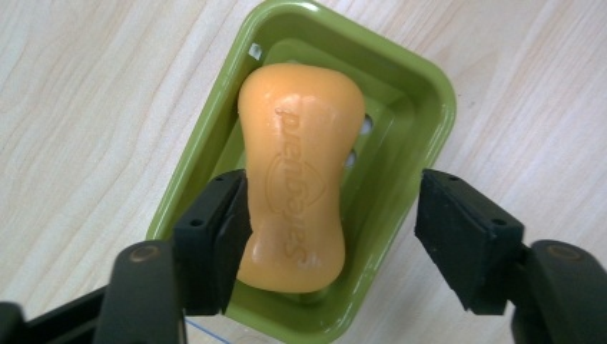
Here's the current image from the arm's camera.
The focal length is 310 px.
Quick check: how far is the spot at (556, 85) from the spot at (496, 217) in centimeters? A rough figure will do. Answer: 13 centimeters
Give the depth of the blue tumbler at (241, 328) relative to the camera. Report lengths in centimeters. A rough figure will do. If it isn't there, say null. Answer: null
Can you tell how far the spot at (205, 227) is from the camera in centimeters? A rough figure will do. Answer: 7 centimeters
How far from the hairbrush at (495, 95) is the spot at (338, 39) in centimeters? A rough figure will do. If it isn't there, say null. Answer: null
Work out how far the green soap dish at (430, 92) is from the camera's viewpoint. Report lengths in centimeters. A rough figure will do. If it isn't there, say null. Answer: 13 centimeters
